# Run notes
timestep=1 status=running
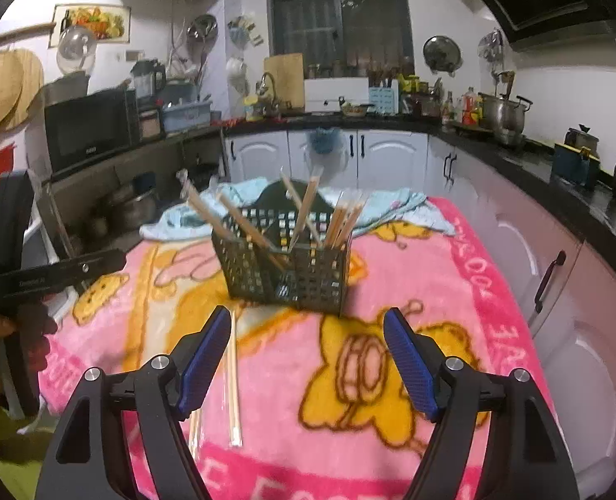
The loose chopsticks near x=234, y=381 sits 25 centimetres from the camera.
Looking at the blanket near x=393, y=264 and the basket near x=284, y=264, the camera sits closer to the basket.
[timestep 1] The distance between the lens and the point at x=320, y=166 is 147 centimetres.
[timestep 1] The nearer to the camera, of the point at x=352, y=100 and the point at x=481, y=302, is the point at x=481, y=302.
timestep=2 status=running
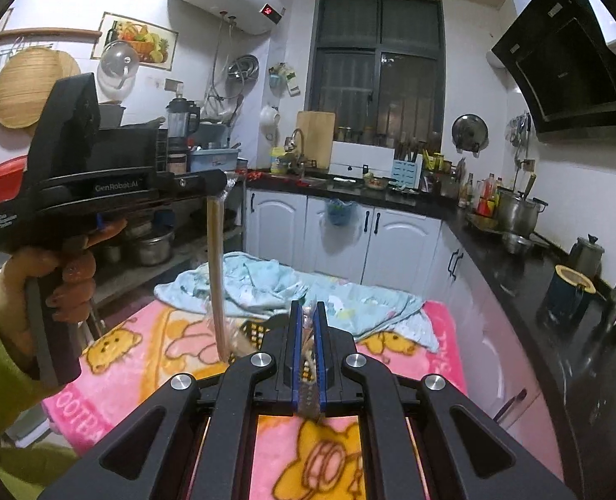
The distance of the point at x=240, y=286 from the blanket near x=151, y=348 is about 30 centimetres.
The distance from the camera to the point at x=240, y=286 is 69 centimetres.
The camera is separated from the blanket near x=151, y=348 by 46 centimetres.
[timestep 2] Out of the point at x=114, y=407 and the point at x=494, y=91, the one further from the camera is the point at x=494, y=91.
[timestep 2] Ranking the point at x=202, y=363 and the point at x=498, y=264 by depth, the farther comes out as the point at x=498, y=264.
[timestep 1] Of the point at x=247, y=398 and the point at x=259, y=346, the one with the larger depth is the point at x=259, y=346.
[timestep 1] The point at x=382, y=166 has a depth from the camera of 138 centimetres.
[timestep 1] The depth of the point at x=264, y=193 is 35 centimetres.
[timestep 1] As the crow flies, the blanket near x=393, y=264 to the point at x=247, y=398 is 31 centimetres.
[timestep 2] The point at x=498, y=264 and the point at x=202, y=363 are 83 centimetres apart.
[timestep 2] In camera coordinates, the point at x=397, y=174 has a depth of 180 centimetres.
